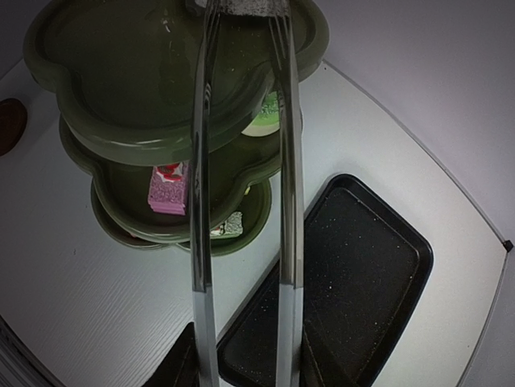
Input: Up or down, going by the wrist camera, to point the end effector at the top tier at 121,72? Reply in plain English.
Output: Up, as the camera sees it.
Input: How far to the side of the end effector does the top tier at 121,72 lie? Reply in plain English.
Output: Something like 7.2 cm left.
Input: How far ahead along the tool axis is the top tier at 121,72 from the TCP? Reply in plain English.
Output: Still 9.1 cm.
